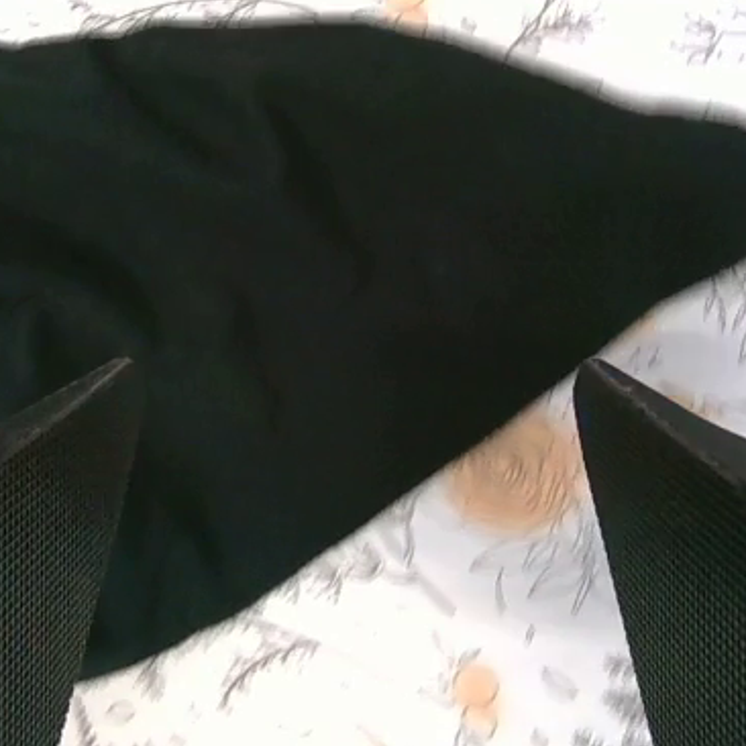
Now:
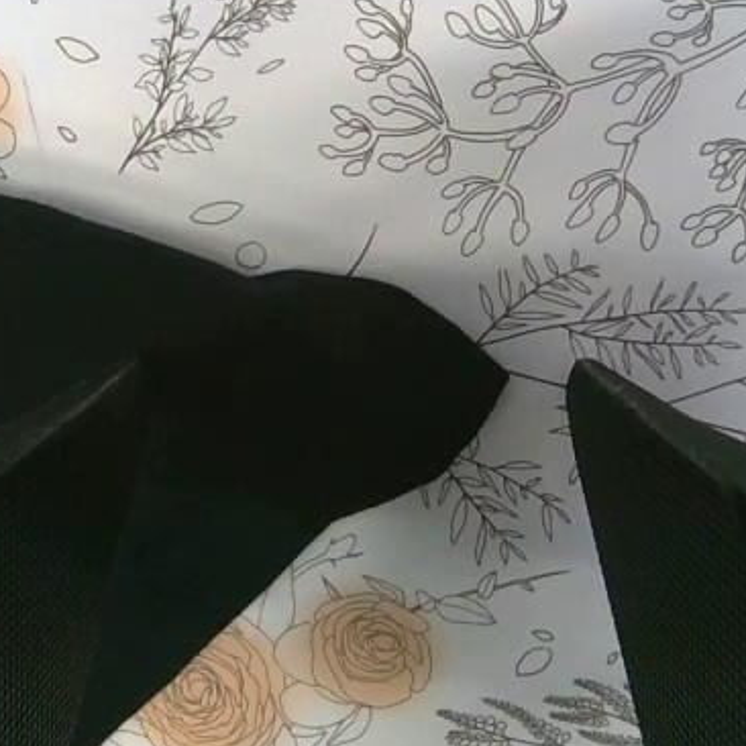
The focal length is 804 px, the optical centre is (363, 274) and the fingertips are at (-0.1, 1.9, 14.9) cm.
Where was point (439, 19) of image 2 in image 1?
out of view
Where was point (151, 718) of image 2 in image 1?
[457, 486]
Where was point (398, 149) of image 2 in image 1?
[736, 46]
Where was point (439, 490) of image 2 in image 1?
[736, 313]
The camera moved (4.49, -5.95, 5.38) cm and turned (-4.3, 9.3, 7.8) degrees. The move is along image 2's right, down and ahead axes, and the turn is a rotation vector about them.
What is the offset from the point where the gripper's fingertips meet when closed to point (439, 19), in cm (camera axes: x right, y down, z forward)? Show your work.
In image 1: out of view, so can't triangulate
Depth ≈ 15.1 cm
Right of the camera = (x - centre x) × depth / focal length = (439 - 363) × 15.1 / 804 = 1.4 cm
Down from the camera = (y - centre y) × depth / focal length = (19 - 274) × 15.1 / 804 = -4.8 cm
From the fingertips = (right, down, depth) - fingertips = (1.4, -4.8, 15.1) - (-0.1, 1.9, 14.9) = (1.5, -6.7, 0.2) cm
Would closing now pinch that exact spot? no
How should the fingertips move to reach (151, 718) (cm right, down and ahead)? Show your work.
In image 1: (457, 486)
Lens distortion: small
Corrected for the turn = (457, 486) rotated by (4.3, -9.3, -7.8) degrees = (349, 416)
Parallax in y = 416 - 718 = -302 px
Pixels from centre = 416 - 274 = 142 px
Depth = (focal length × move down - pixels from centre × move ahead) / parallax = (804 × (-5.95) - 142 × 5.38) / (-302) = (-4783.8 - 763.96) / (-302) = -5547.76 / (-302) = 18.4 cm
Right of the camera = (x - centre x) × depth / focal length = (151 - 363) × 18.4 / 804 = -4.9 cm
Down from the camera = (y - centre y) × depth / focal length = (718 - 274) × 18.4 / 804 = 10.2 cm
From the fingertips = (right, down, depth) - fingertips = (-4.9, 10.2, 18.4) - (-0.1, 1.9, 14.9) = (-4.8, 8.3, 3.5) cm
Would closing now pinch that exact spot? no
